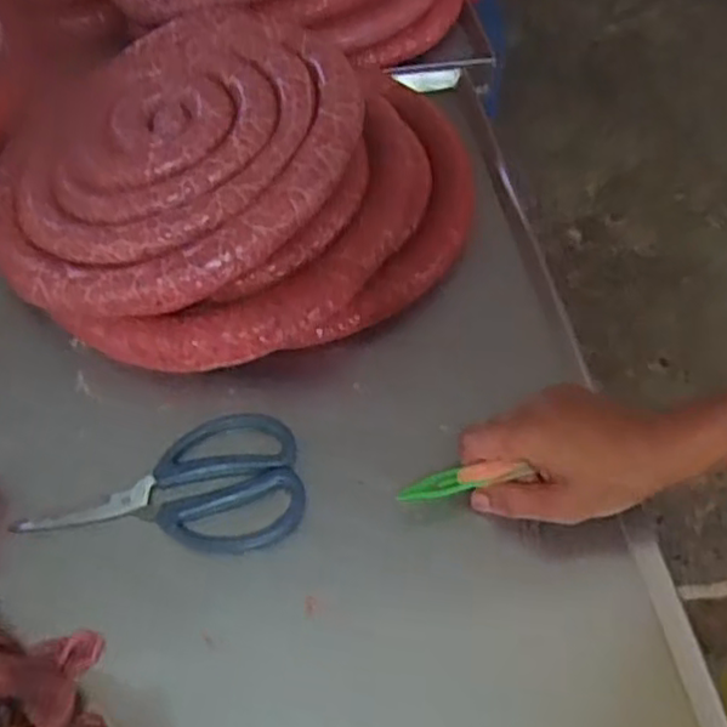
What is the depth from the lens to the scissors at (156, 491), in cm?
55.1
